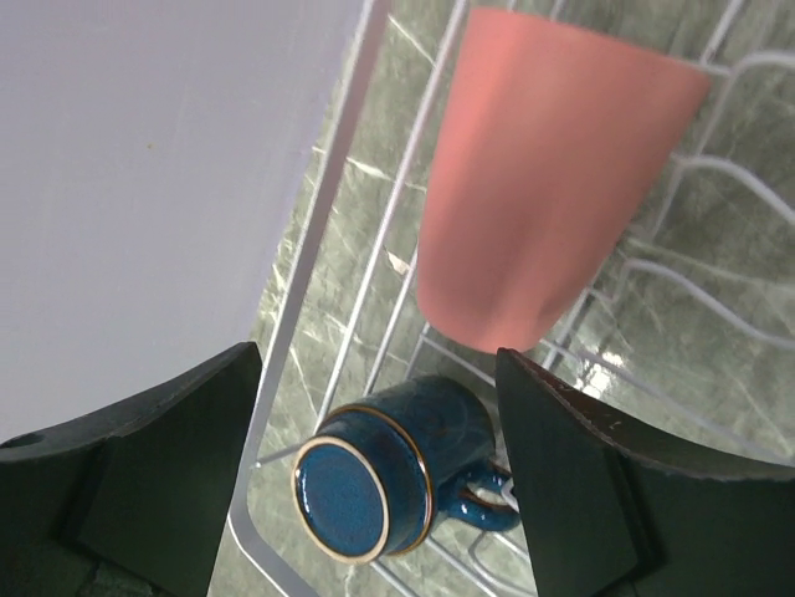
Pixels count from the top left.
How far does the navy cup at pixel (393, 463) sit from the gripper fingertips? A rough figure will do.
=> About 5 centimeters straight-line.
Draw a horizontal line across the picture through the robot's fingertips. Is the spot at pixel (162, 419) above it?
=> No.
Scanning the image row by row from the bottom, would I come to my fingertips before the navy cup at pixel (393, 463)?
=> No.
